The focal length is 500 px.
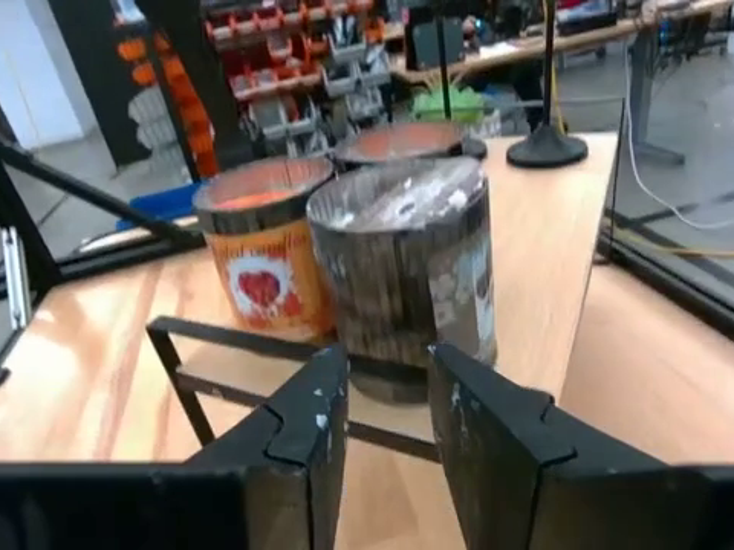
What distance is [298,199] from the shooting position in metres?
0.231

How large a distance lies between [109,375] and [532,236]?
0.462 m

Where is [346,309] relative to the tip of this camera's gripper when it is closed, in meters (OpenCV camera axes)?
(-0.013, -0.005, 0.100)

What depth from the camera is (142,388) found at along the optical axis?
497 mm

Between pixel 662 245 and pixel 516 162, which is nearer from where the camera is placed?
pixel 516 162

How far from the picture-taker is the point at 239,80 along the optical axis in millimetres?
2208

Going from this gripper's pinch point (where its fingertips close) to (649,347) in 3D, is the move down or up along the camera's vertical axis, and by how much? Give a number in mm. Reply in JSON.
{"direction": "down", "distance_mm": 44}

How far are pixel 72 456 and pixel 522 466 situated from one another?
0.488m

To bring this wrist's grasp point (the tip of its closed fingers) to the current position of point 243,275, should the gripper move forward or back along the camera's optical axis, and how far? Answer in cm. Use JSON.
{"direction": "forward", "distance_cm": 13.5}

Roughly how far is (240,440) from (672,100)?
458.0 cm

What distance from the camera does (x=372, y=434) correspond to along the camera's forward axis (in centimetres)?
22.0

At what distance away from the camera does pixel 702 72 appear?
425.5 cm

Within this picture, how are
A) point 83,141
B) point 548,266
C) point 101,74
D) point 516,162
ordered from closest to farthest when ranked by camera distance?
1. point 548,266
2. point 516,162
3. point 101,74
4. point 83,141

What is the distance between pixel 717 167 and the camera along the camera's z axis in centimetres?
271.8

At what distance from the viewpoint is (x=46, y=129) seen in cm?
469.4

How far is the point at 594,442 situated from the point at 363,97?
2.385 metres

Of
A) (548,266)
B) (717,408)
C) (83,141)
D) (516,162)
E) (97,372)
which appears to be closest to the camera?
(548,266)

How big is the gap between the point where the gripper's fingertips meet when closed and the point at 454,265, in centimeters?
9.1

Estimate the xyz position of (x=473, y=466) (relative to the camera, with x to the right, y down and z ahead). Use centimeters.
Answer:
(1.7, 3.0, 7.9)

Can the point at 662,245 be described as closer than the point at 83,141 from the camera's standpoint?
Yes

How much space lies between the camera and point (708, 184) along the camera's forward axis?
101.19 inches

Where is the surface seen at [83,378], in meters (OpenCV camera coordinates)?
(-0.319, 0.116, 0.530)

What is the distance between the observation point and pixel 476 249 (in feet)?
0.648

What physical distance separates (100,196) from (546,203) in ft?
2.063

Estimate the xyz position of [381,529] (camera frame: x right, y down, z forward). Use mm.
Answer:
(9, 171, 328)

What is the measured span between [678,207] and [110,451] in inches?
105.43

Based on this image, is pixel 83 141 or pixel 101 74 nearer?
pixel 101 74
